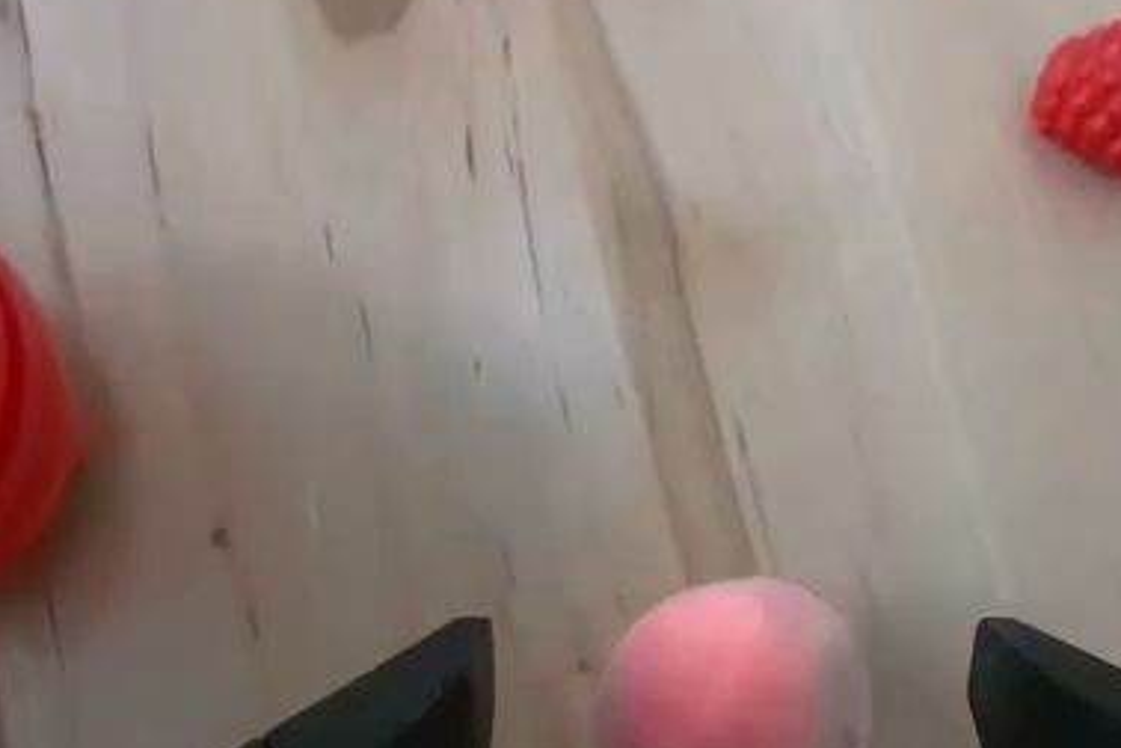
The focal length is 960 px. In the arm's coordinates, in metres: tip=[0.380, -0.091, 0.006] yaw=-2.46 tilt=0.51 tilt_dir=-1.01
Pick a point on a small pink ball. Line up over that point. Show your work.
Small pink ball: at (733, 710)
Spot straight below the gripper: (753, 669)
Error right in the picture ~ -0.002 m
Error up in the picture ~ -0.005 m
Picture right, in the arm's axes = (cos(yaw), sin(yaw)) = (cos(-2.46), sin(-2.46)) = (-0.777, -0.630)
Picture up, in the arm's axes = (-sin(yaw), cos(yaw)) = (0.630, -0.777)
Move = error right * picture right + error up * picture up = -0.002 * (-0.777, -0.630) + (-0.005) * (0.630, -0.777) = (-0.002, 0.005) m
New position = tip + move = (0.380, -0.091) + (-0.002, 0.005) = (0.378, -0.086) m
Distance to move = sqrt((-0.002)**2 + 0.005**2) = 0.005 m
Lined up before the move (within 0.02 m)? 0.005 < 0.02, so yes
